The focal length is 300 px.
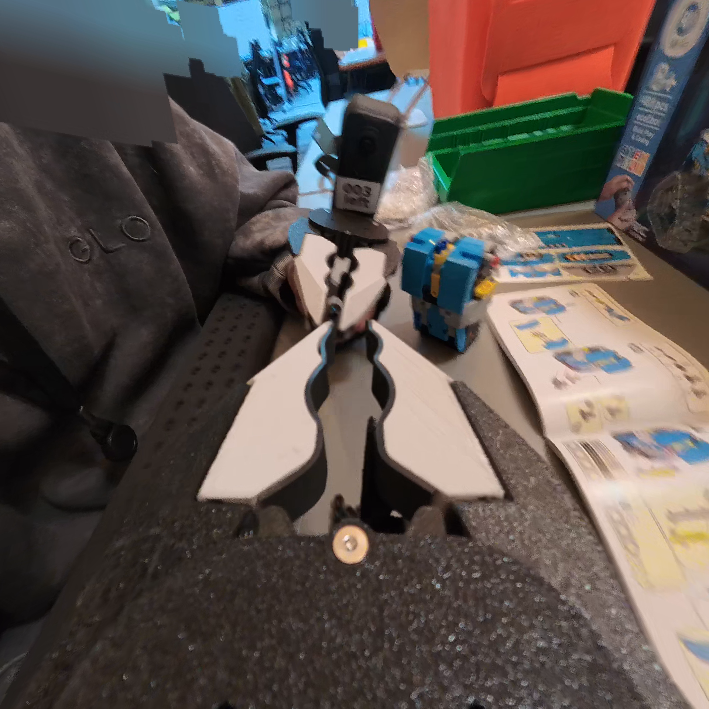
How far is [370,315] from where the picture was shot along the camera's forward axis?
28.0cm

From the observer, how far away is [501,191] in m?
0.45

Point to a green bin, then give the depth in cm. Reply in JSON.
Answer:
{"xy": [529, 161], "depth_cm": 41.8}

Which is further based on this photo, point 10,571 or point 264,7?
point 264,7

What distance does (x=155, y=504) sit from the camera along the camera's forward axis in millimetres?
62

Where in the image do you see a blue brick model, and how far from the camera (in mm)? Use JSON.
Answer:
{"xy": [441, 284], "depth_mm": 240}

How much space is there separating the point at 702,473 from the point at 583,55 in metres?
0.67

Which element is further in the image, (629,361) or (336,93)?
(336,93)

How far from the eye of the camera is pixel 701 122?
0.924ft

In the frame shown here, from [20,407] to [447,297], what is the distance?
31.7 cm

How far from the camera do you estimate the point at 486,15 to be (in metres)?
0.48

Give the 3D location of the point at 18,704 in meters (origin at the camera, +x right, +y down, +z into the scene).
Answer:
(-0.044, 0.046, 0.039)

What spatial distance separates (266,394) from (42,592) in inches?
11.22

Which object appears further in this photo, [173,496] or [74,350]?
[74,350]

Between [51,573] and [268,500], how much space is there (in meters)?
0.29

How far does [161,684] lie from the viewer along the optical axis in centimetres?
3.8

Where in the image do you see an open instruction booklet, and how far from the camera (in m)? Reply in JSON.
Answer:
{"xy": [613, 383], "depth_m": 0.237}

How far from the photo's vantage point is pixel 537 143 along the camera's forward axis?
40.0 centimetres

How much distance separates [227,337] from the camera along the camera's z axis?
1.147 ft

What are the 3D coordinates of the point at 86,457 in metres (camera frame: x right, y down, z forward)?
(-0.230, 0.089, 0.255)
